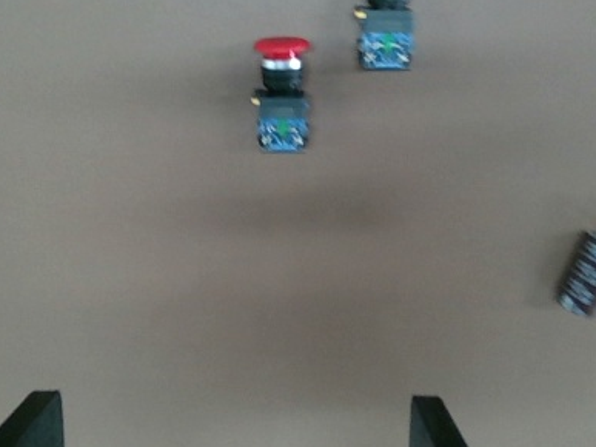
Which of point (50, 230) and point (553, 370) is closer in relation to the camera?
point (50, 230)

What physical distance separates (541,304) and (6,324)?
0.457m

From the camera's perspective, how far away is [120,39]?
42.4 centimetres

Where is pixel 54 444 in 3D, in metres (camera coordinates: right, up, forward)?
(-0.061, -0.055, 0.150)

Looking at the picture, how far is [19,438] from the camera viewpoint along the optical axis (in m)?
0.126

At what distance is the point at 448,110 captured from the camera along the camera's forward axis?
1.447ft

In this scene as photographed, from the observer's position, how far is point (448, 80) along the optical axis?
0.433 meters

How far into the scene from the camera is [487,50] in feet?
1.392

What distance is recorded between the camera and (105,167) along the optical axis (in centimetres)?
46.2

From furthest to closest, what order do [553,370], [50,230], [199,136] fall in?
[553,370] > [50,230] > [199,136]

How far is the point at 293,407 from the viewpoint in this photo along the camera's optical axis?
0.545 m

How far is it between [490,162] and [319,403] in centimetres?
25.8

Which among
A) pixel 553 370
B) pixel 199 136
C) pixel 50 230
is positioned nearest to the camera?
pixel 199 136

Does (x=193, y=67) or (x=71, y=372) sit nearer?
(x=193, y=67)

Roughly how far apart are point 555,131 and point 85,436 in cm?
49.0

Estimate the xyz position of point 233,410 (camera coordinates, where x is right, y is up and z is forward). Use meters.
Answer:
(-0.059, -0.169, 0.548)

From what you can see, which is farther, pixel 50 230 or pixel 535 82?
pixel 50 230

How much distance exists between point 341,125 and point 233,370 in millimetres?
238

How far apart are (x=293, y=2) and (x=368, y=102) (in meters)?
0.091

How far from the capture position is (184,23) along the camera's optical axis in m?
0.420

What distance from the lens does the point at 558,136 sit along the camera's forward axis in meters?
0.447

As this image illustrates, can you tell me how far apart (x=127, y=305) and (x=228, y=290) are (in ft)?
0.293

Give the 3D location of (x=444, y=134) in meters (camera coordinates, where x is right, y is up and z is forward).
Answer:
(0.110, 0.067, 0.448)
